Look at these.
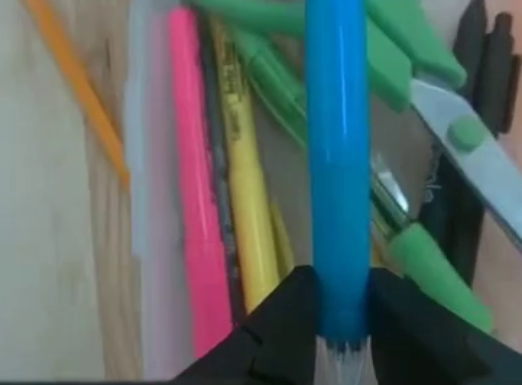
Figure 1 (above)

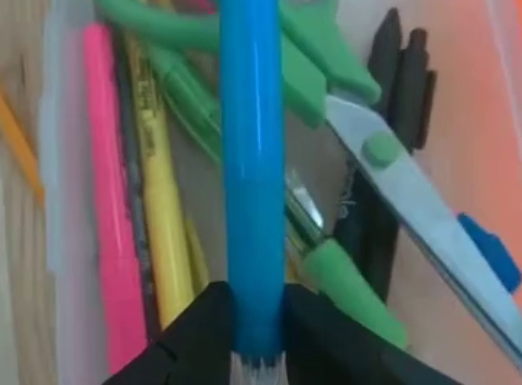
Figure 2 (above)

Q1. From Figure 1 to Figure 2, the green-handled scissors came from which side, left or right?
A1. Right

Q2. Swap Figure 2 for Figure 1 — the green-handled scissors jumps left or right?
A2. Right

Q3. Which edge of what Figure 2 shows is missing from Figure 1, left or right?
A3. Right

